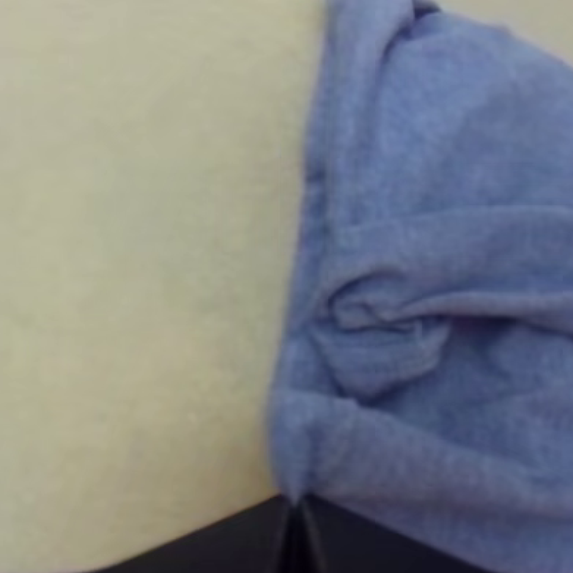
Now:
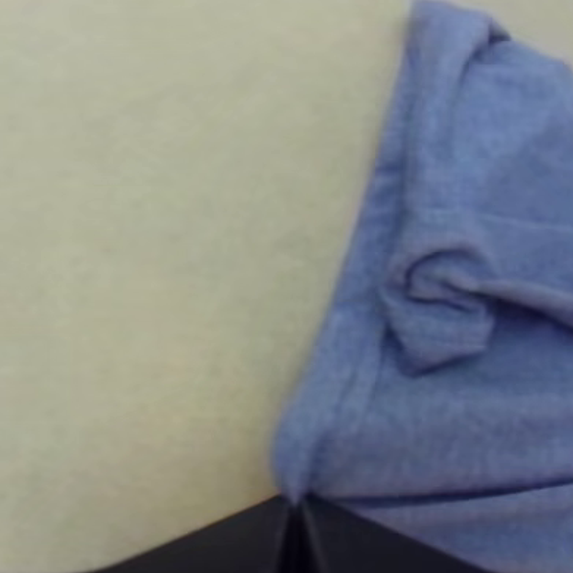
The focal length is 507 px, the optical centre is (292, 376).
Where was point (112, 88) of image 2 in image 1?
[27, 134]
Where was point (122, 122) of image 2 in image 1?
[36, 173]
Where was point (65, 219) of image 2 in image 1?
out of view
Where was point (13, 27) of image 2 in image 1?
out of view
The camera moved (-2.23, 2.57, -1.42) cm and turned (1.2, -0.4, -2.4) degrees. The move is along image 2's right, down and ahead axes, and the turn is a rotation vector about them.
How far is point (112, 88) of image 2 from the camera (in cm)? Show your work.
Match in image 1: (27, 134)
Lens distortion: too large to triangulate
Depth ≈ 17.7 cm
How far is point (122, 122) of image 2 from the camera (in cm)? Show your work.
Match in image 1: (36, 173)
Lens distortion: too large to triangulate
Depth ≈ 17.5 cm
